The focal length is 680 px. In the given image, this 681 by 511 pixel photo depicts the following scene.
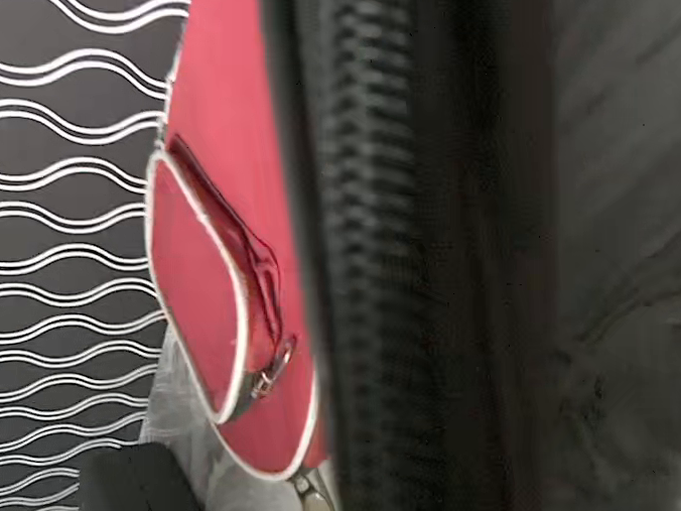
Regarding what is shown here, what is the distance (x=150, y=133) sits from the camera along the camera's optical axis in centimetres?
48.0

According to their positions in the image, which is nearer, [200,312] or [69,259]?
[200,312]

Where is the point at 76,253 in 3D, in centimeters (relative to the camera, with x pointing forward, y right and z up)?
(54.5, -19.0, 0.4)

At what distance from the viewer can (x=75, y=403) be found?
0.68 metres

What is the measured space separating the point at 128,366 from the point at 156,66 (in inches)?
12.17

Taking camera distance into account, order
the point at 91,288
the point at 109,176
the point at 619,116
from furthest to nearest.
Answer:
the point at 91,288 > the point at 109,176 > the point at 619,116

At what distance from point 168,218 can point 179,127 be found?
0.05 metres

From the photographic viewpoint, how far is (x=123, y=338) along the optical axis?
63.2 cm

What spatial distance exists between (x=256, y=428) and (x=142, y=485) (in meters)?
0.25

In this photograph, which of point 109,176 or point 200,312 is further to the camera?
point 109,176

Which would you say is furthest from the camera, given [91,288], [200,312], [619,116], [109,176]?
[91,288]

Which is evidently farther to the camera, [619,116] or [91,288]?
[91,288]

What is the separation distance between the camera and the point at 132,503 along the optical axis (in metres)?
0.52

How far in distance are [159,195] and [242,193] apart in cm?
11.5

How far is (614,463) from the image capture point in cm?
16.3

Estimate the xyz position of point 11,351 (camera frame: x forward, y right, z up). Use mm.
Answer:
(606, -257, -69)

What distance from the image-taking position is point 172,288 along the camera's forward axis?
0.37m

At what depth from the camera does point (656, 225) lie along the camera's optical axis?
14.7cm

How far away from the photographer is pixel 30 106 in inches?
17.32

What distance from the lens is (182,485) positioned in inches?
20.90

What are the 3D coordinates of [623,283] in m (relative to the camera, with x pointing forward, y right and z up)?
(0.157, 0.070, -0.006)

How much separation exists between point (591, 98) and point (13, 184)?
42.0 cm

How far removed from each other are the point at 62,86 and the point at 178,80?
0.15 metres
